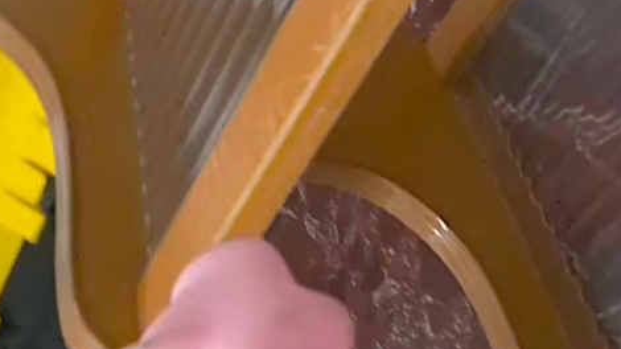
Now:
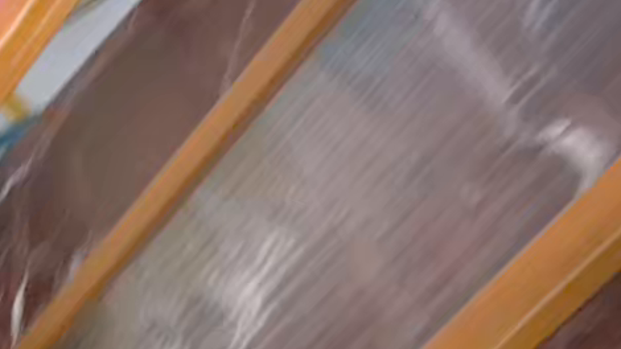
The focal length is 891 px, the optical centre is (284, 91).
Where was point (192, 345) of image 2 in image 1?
out of view
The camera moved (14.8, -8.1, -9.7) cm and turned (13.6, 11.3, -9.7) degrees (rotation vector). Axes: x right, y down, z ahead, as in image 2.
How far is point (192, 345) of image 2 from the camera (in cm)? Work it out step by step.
Same point in image 1: out of view, so can't triangulate
Depth ≈ 36.9 cm
